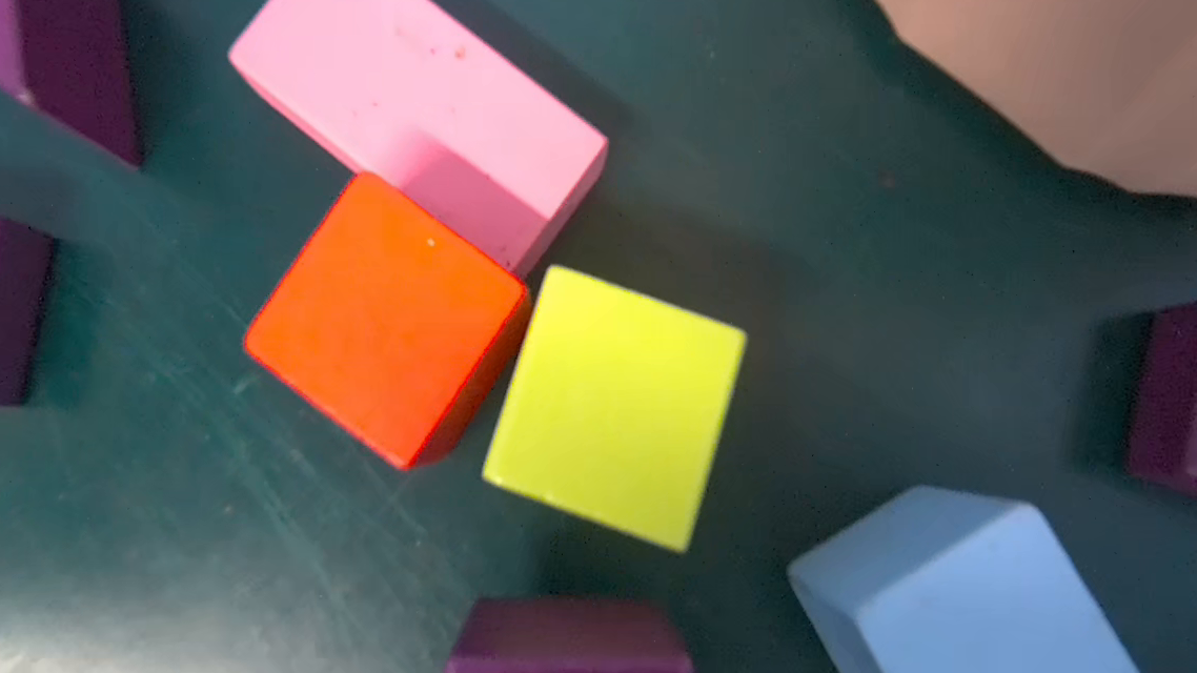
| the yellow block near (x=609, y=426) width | 2.9cm |
